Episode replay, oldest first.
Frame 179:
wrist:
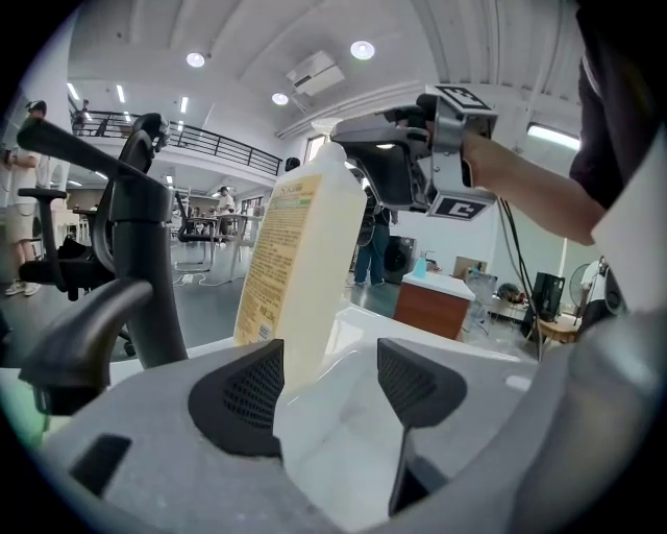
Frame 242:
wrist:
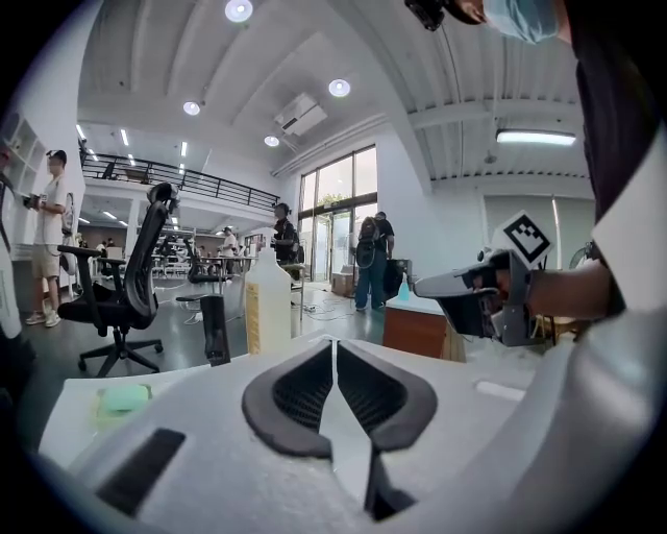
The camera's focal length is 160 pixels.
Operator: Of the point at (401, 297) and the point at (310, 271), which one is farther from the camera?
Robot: the point at (310, 271)
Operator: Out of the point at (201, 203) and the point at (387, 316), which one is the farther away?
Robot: the point at (201, 203)
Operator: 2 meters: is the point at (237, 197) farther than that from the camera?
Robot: yep
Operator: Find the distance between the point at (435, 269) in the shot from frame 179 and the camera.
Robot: 2.72 meters
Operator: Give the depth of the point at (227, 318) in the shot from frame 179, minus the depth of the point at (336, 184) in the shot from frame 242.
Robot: -4.26 meters
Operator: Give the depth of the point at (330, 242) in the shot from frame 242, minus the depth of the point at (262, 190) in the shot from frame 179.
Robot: -0.87 meters
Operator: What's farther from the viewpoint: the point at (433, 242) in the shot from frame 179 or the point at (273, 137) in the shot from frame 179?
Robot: the point at (273, 137) in the shot from frame 179
